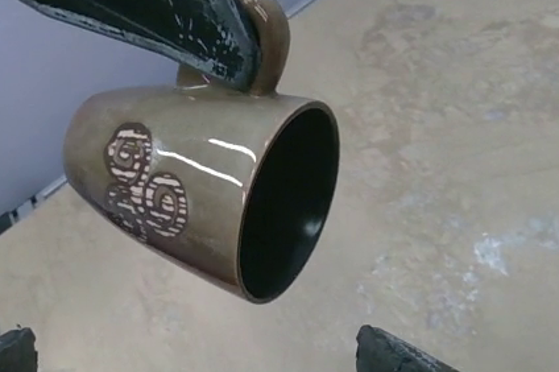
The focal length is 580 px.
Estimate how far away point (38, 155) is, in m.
0.695
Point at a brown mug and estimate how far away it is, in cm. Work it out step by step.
Position in the image: (201, 160)
Edges: (130, 235), (317, 101)
Size in pixels = √((317 - 130)² + (235 - 101)²) = 230 px
Real size ≈ 7.1 cm
Depth = focal length · real size / size in pixels = 580 · 7.1 / 230 = 17.9 cm
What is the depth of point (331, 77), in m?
0.554
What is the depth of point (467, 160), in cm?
45.4
